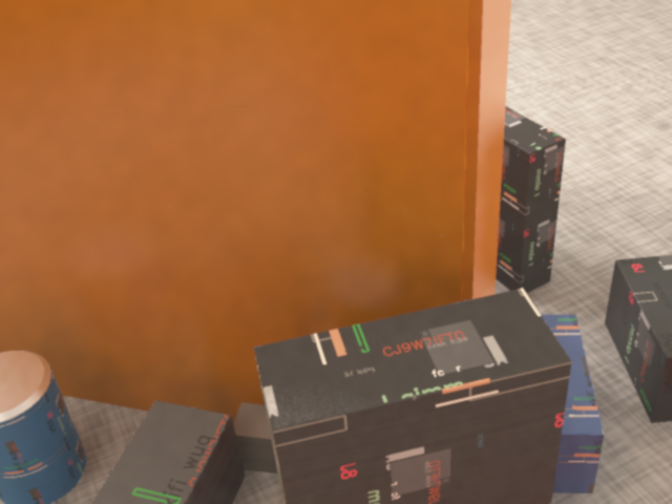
Input: What distance is pixel column 225, row 469 from the camera at (centimetres)? Leave out the unit.
Output: 60.5
Input: What depth does the camera see the can located at column 19, row 427 at (centimetres)? Leave out the unit.
Output: 58.2
Input: What's the range from the camera to pixel column 548, row 191 (centimetres)? Leave out the unit.
Output: 73.2
Input: So how far away from us is pixel column 46, row 358 in this picture (centimetres)? Leave out the unit.
Output: 70.6
Input: Tell me if pixel column 131, row 1 is nearer to the camera than 100 cm.
Output: Yes
Input: Depth estimate for pixel column 103, row 96, please. Use centimetres. Leave out the unit.
Output: 51.1
Input: From this vantage point, how far off is pixel column 289, row 175 (centimetres)? Leave out the unit.
Output: 50.8
Input: Give an estimate of the distance between the can located at column 19, row 427 and pixel column 103, row 96. Use centimetres. Leave out the unit.
Output: 25.1
